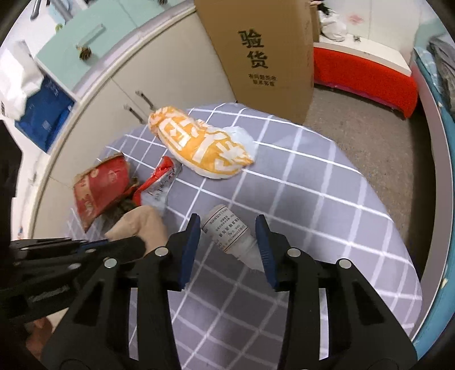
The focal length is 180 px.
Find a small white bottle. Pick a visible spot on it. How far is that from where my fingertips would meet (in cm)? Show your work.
Where the fingertips would meet: at (229, 223), depth ≈ 12.9 cm
Small white bottle: at (227, 230), depth ≈ 12.0 cm
Forward = object depth - fingertip depth = 12.0 - 12.9 = -0.9 cm
Right of the fingertips ≈ -0.2 cm
Down from the fingertips ≈ 0.3 cm
Total distance = sqrt(forward^2 + right^2 + down^2) = sqrt((-0.9)^2 + (-0.2)^2 + 0.3^2) = 1.0 cm
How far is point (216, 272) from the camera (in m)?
0.141
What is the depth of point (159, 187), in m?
0.183
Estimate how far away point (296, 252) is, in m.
0.077
